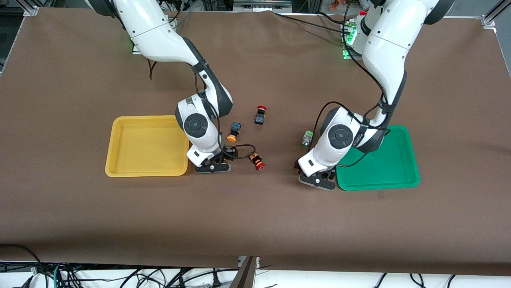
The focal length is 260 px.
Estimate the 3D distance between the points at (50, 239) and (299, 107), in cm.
112.1
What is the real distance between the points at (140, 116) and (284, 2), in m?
1.650
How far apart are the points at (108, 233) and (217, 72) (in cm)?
81.2
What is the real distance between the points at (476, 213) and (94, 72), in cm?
174.4
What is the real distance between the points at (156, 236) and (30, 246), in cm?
47.1
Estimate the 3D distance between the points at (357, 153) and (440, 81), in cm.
55.3
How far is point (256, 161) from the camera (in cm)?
105.7
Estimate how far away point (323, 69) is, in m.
1.227
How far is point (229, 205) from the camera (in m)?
1.028
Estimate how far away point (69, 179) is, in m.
1.060
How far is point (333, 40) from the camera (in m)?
1.281
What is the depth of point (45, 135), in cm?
112.4
